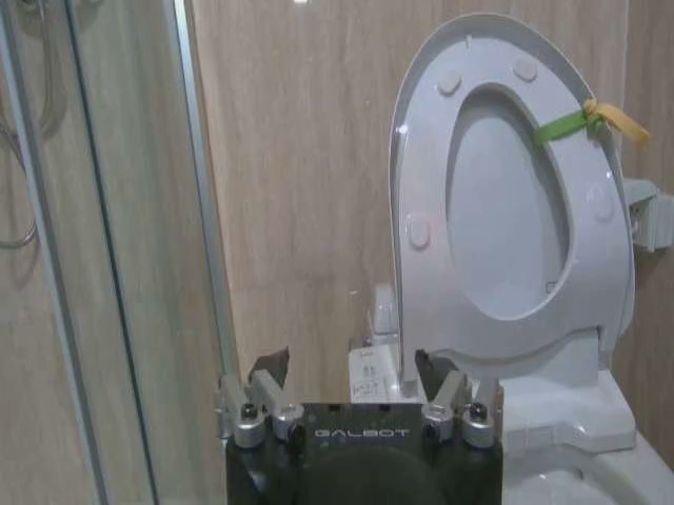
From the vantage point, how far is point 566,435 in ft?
1.728

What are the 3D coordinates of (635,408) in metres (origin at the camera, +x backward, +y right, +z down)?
(-0.879, 0.780, 0.297)

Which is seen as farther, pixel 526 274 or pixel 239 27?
pixel 239 27

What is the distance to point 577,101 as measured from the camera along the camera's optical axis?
574mm

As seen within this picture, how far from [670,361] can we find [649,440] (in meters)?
0.172

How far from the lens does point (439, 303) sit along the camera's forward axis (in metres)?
0.555

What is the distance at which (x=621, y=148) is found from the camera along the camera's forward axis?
888 millimetres

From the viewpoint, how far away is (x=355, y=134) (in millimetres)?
863

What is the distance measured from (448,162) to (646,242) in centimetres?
57.0

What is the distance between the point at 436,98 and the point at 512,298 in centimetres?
29.7

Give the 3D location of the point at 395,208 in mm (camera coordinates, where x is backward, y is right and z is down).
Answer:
(-590, 99, -64)

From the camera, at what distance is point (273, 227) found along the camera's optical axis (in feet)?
2.893

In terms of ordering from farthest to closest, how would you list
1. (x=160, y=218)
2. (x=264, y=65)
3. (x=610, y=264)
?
(x=264, y=65)
(x=160, y=218)
(x=610, y=264)

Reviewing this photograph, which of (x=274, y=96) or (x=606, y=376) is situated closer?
(x=606, y=376)

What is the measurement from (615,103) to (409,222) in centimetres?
73.7

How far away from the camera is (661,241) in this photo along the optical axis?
30.07 inches

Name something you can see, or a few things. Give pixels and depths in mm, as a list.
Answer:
- raised lid [421,179]: 594 mm

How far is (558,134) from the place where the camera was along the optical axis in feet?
1.863
